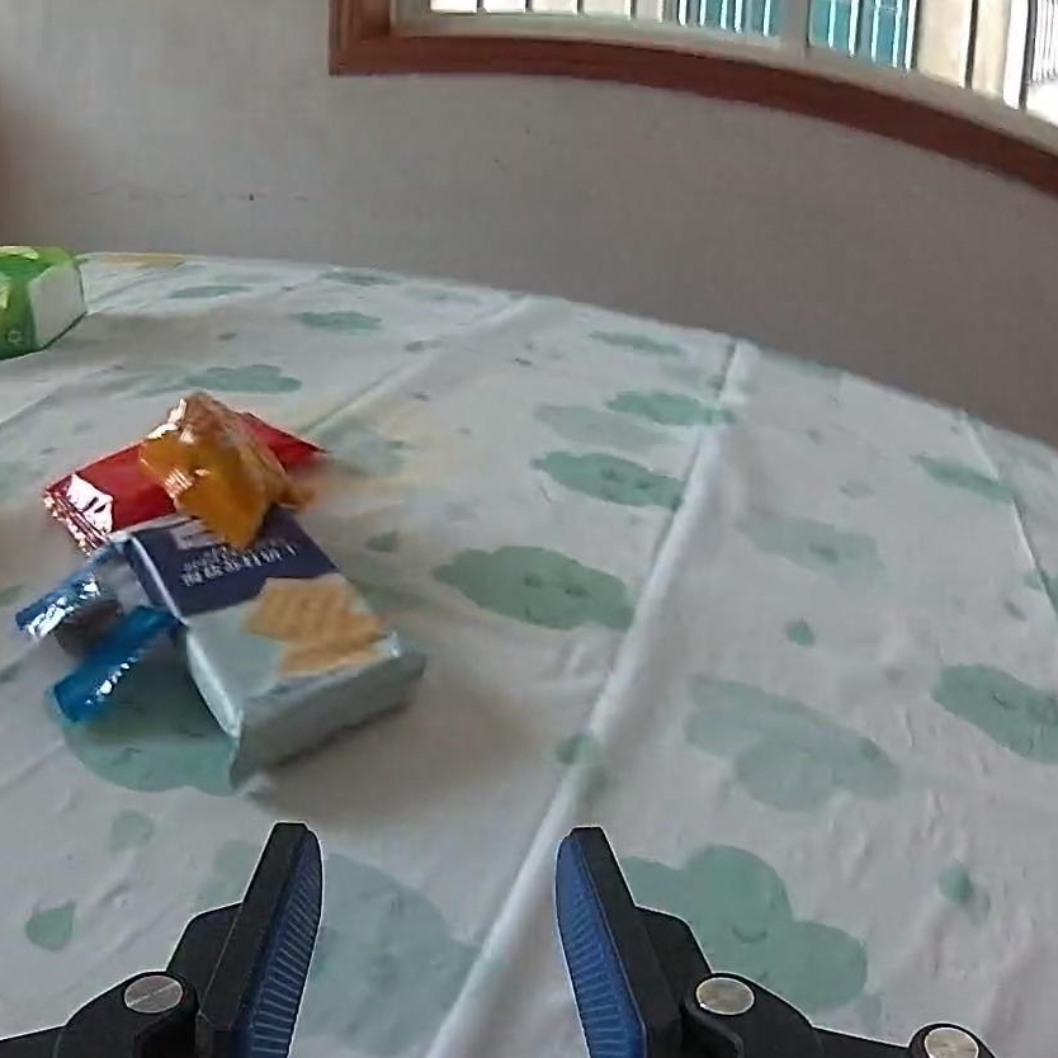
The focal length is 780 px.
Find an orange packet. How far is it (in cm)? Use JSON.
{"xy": [216, 471], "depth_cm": 24.8}
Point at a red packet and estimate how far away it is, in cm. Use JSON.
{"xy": [102, 496], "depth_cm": 28.0}
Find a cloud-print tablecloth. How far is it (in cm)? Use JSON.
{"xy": [875, 674], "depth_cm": 23.2}
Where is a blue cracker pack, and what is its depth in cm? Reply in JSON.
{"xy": [292, 636], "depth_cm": 21.2}
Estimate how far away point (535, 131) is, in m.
1.03
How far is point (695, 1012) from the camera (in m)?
0.07
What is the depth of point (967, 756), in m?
0.20
